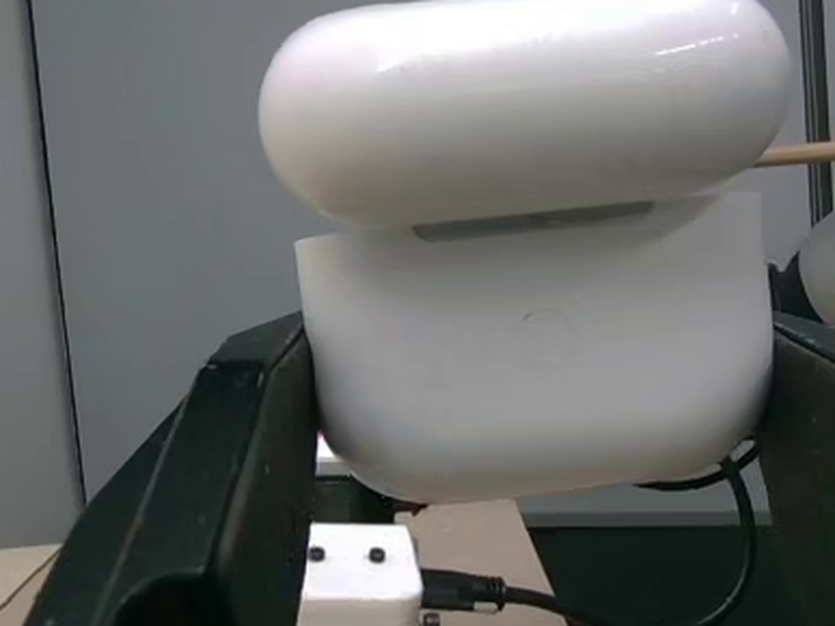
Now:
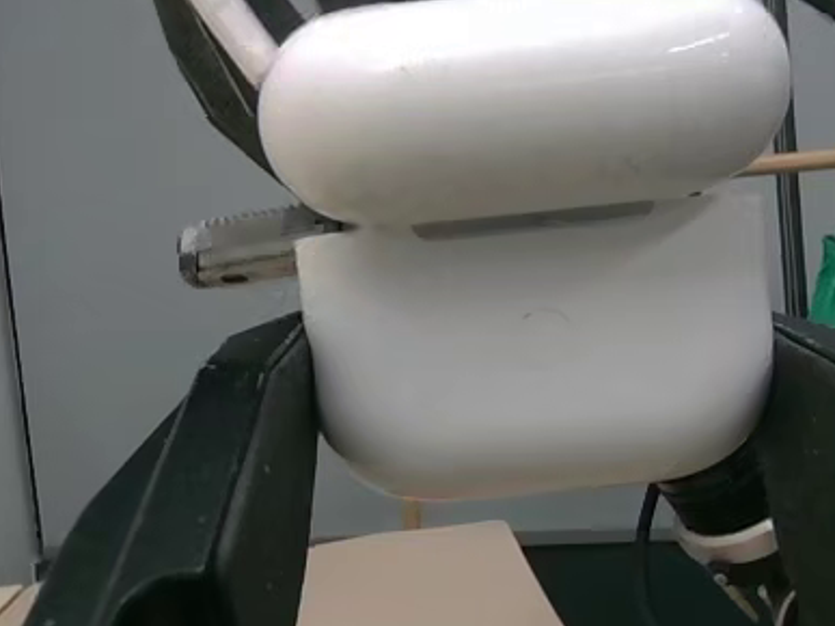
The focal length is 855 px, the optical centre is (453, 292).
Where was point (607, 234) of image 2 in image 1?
moved
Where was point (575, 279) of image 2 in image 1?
moved
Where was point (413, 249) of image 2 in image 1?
moved
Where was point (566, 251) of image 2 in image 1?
moved
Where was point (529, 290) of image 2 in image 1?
moved
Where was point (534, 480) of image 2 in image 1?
on the gripper
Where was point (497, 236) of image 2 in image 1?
moved
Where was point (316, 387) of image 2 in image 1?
on the gripper
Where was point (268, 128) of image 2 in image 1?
on the gripper
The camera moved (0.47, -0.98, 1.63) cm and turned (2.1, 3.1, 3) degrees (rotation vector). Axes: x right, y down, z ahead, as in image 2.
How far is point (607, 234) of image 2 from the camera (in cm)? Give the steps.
Same point in image 1: it moved, so can't triangulate
Depth ≈ 8.7 cm
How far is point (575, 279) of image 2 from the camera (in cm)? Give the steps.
Same point in image 1: it moved, so can't triangulate
Depth ≈ 8.8 cm
